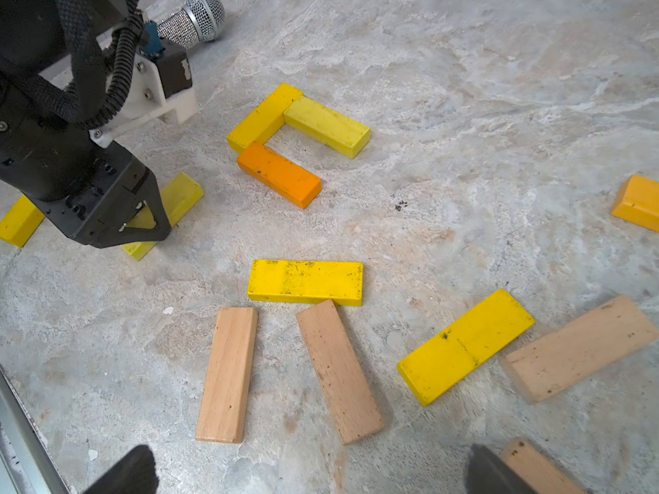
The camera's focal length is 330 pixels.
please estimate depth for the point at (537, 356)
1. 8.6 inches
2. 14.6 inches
1
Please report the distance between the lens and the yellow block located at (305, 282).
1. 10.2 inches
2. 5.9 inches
1
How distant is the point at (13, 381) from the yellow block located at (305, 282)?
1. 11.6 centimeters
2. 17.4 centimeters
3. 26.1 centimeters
3
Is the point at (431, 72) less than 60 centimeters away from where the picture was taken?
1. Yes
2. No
1
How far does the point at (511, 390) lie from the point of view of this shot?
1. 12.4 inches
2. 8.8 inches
2
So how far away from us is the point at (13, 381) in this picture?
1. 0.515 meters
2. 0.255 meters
2
